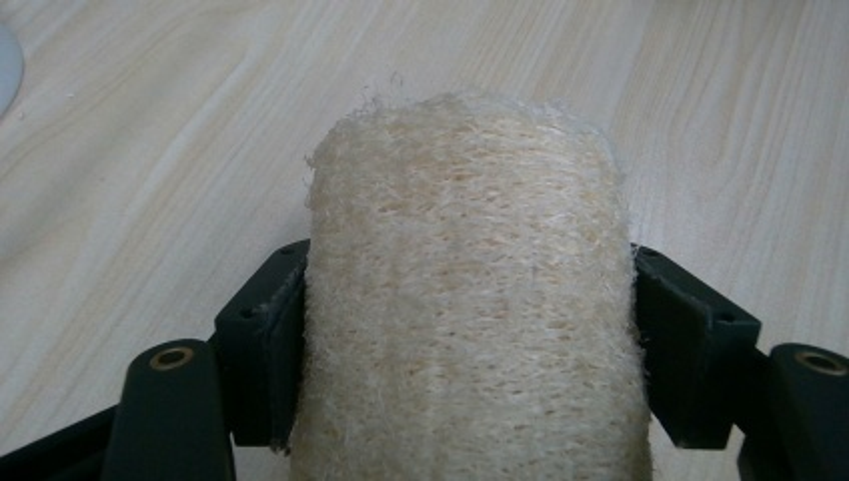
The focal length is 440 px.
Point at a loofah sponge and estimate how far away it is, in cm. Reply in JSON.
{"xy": [473, 379], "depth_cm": 5.0}
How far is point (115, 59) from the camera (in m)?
0.145
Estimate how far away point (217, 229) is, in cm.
12.8
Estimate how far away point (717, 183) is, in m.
0.146
